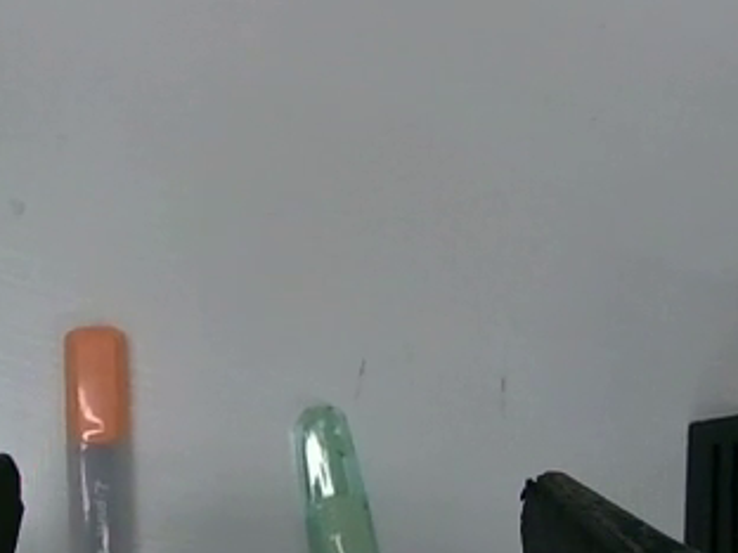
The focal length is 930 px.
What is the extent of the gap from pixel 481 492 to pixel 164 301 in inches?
6.09

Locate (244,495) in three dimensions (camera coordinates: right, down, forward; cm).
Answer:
(-4.9, 8.7, 36.0)

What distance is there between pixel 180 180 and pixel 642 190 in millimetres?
217

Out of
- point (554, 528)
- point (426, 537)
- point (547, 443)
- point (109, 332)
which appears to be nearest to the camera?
point (554, 528)

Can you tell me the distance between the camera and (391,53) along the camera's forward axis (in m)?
0.432

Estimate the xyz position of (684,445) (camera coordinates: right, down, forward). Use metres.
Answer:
(0.143, 0.077, 0.426)

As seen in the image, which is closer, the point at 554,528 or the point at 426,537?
the point at 554,528

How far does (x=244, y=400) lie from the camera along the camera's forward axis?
37.1cm

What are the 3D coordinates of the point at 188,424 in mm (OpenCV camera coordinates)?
(-72, 59, 361)

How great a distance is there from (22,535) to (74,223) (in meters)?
0.124

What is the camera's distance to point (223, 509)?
35.7cm

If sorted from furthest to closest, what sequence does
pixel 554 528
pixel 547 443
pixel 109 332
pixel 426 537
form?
pixel 547 443 > pixel 426 537 > pixel 109 332 > pixel 554 528

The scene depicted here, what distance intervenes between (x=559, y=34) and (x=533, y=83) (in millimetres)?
31

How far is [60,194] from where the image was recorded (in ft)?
1.215

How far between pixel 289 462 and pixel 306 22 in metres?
0.194

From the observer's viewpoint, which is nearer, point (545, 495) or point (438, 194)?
point (545, 495)

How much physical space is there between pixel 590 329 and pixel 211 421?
0.580 feet

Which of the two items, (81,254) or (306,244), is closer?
(81,254)

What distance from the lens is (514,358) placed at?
1.350 ft

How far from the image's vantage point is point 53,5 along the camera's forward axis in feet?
1.281

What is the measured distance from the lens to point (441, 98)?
0.434m

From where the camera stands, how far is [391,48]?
433 millimetres

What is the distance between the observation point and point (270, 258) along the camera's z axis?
15.35 inches
